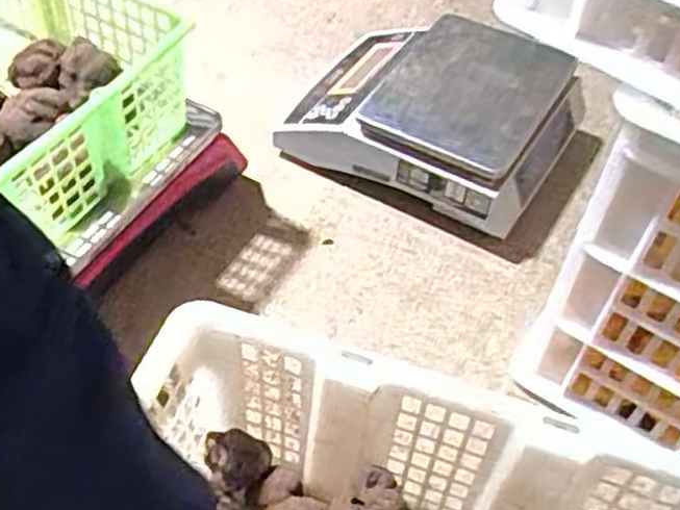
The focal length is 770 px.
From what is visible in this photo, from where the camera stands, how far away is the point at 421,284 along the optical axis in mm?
689

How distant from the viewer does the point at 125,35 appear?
2.056 feet

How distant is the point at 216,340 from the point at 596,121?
521 mm

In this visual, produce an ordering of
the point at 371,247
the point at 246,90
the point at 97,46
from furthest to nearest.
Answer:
the point at 246,90 > the point at 371,247 > the point at 97,46

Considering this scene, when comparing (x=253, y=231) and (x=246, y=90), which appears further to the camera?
(x=246, y=90)

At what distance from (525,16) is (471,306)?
29.1 cm

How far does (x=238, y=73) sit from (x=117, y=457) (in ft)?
2.16

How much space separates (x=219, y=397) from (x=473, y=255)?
0.30 meters

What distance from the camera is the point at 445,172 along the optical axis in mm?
683

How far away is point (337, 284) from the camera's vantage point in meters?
0.69

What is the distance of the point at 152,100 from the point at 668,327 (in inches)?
16.13

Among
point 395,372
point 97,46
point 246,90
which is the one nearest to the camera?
point 395,372

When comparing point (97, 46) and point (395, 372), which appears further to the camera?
point (97, 46)

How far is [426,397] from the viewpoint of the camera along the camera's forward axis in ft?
1.47

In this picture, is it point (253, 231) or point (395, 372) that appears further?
point (253, 231)

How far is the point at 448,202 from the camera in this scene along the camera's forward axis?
2.282ft

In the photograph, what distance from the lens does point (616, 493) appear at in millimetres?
452

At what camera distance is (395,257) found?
0.71 metres

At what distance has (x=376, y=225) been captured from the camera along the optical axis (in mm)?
737

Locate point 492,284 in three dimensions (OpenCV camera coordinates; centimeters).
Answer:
(13.5, 2.7, 70.1)

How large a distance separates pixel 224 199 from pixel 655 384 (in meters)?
0.41

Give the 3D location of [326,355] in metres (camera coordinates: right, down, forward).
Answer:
(-0.008, 0.059, 0.452)

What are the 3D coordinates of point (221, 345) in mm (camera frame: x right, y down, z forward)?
(-75, 57, 483)
